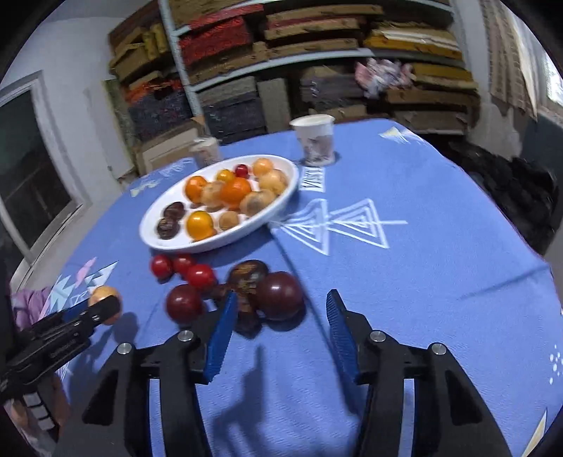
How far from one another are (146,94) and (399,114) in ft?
5.801

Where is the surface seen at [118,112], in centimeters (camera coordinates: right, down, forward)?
(-127.4, -99.4, 109.0)

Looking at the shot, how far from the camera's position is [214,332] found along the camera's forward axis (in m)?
0.080

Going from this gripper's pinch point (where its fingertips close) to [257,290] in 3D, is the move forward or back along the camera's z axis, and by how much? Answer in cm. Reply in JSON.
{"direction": "forward", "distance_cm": 3.2}

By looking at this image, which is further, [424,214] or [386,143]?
[386,143]

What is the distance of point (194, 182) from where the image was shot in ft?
1.062

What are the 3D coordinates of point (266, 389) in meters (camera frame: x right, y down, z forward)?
(-0.012, 0.108, 0.130)

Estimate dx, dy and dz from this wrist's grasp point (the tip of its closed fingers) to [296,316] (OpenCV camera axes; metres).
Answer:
(0.010, 0.027, 0.042)

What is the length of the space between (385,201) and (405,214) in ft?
0.116

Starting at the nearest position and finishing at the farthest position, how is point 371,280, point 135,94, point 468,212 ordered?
point 371,280 < point 468,212 < point 135,94

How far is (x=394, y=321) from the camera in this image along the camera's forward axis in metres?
0.142

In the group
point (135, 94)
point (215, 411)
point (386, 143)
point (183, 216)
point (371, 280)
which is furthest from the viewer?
point (135, 94)

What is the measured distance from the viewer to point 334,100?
3.544ft

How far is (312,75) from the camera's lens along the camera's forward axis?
3.332 feet

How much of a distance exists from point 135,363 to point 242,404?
0.102 m

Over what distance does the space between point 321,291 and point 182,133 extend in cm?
146.1

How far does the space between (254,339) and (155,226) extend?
0.253m

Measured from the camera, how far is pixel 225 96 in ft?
3.711

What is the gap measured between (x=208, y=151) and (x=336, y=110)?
104.1 centimetres

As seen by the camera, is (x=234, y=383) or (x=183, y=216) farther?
(x=183, y=216)

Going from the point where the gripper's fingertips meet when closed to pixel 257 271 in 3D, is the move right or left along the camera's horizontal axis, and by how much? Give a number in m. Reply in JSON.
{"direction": "left", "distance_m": 0.023}

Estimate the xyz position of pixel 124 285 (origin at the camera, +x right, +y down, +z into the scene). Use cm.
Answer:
(-23.2, 6.6, 24.9)

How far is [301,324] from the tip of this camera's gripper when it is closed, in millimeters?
50

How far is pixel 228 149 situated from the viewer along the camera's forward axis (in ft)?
1.827

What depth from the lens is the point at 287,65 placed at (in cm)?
102.2

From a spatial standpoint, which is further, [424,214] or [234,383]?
[424,214]

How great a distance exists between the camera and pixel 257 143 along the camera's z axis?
21.11 inches
